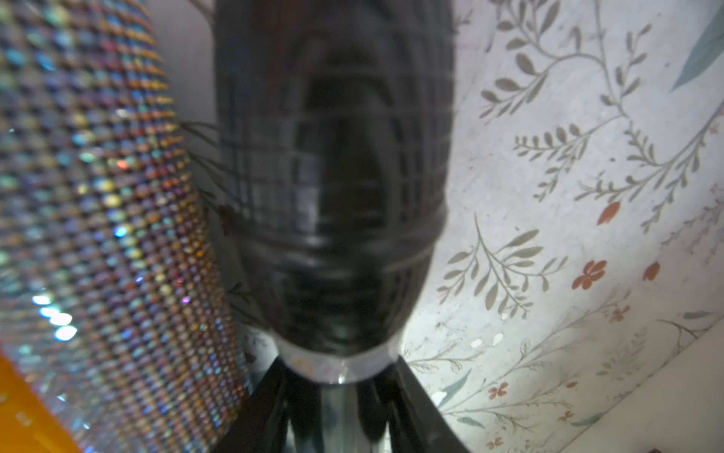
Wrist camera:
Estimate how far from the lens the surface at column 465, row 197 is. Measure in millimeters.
90 millimetres
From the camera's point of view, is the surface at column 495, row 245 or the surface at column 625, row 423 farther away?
the surface at column 625, row 423
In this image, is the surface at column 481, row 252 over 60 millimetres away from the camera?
yes
